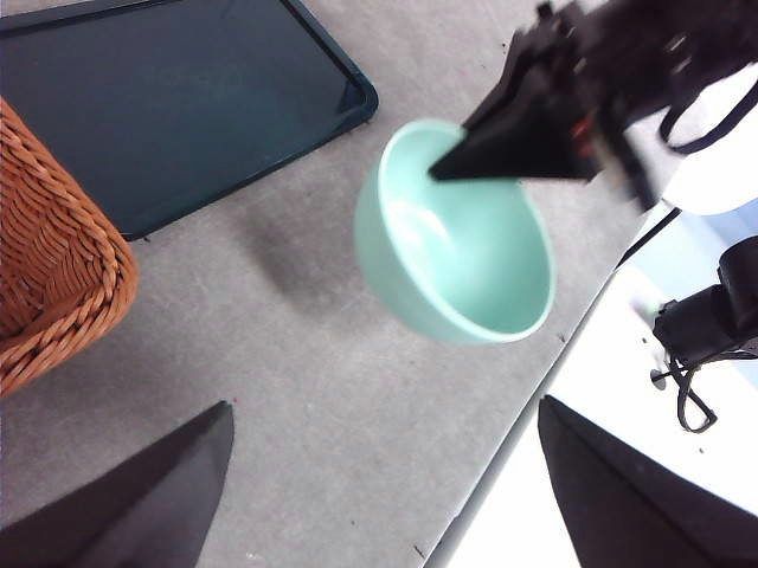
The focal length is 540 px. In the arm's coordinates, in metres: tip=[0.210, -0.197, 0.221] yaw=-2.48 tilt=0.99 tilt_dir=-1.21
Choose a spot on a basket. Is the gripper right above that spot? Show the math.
Basket: pixel (66, 263)
Where the gripper would land: (231, 533)
Gap right in the image ~ -0.104 m
Gap up in the image ~ 0.105 m
Image right, in the arm's axes = (cos(yaw), sin(yaw)) = (cos(-2.48), sin(-2.48)) = (-0.789, -0.614)
Image up, in the arm's axes = (-sin(yaw), cos(yaw)) = (0.614, -0.789)
Move = gap right * image right + gap up * image up = -0.104 * (-0.789, -0.614) + 0.105 * (0.614, -0.789) = (0.147, -0.019) m
Goal = tip + move = (0.210, -0.197) + (0.147, -0.019) = (0.357, -0.216) m
Length of the move = sqrt(0.147**2 + (-0.019)**2) = 0.148 m
Lined up (within 0.02 m)? 0.148 >= 0.02, so no
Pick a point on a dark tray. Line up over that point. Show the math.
Dark tray: pixel (169, 103)
Where the gripper would land: (231, 533)
Gap right in the image ~ -0.086 m
Gap up in the image ~ 0.261 m
Image right, in the arm's axes = (cos(yaw), sin(yaw)) = (cos(-2.48), sin(-2.48)) = (-0.789, -0.614)
Image up, in the arm's axes = (-sin(yaw), cos(yaw)) = (0.614, -0.789)
Move = gap right * image right + gap up * image up = -0.086 * (-0.789, -0.614) + 0.261 * (0.614, -0.789) = (0.228, -0.153) m
Goal = tip + move = (0.210, -0.197) + (0.228, -0.153) = (0.438, -0.350) m
Length of the move = sqrt(0.228**2 + (-0.153)**2) = 0.275 m
Lined up before the move (within 0.02 m)? 0.275 >= 0.02, so no
